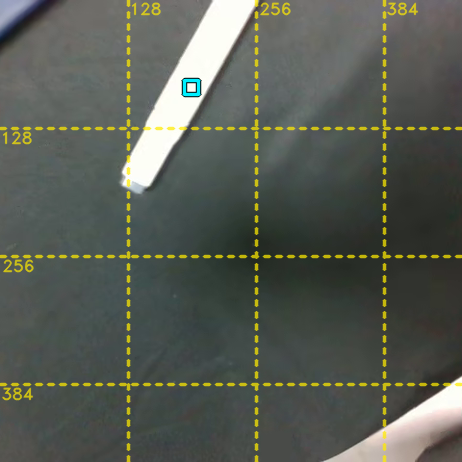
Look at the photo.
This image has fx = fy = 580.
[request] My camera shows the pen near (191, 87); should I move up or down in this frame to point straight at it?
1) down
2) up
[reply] 2
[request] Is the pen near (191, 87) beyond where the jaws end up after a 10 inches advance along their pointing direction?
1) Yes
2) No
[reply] 2
